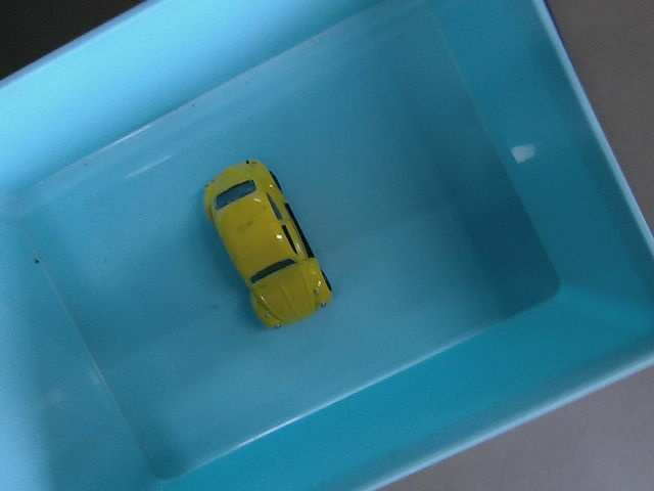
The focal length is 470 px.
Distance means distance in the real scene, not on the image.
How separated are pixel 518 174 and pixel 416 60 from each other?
97 millimetres

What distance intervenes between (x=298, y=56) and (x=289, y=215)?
0.10m

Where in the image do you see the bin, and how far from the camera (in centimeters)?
[613, 256], 23.4 centimeters

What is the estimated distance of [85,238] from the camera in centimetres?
31.6

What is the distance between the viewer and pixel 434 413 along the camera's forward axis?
247mm

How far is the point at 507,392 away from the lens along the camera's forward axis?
23.3 cm

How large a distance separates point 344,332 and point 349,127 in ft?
0.44

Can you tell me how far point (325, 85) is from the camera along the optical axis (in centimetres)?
30.5

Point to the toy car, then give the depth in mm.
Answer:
(268, 240), 273 mm

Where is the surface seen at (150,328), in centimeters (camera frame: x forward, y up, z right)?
(31.7, -5.7, -11.9)

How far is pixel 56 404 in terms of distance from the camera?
28.0 cm

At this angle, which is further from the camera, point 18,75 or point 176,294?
point 176,294

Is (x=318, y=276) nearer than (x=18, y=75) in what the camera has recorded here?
No

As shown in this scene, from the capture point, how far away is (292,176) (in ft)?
1.02

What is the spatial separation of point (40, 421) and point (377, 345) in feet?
0.67

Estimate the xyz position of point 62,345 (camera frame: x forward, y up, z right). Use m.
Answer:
(0.304, -0.065, -0.171)

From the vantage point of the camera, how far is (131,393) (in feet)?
1.05

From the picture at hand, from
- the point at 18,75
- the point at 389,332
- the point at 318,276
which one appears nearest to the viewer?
the point at 18,75

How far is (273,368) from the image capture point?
0.32m
